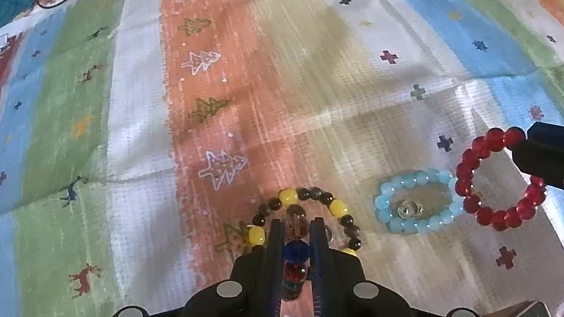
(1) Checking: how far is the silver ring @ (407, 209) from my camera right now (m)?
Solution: 0.237 m.
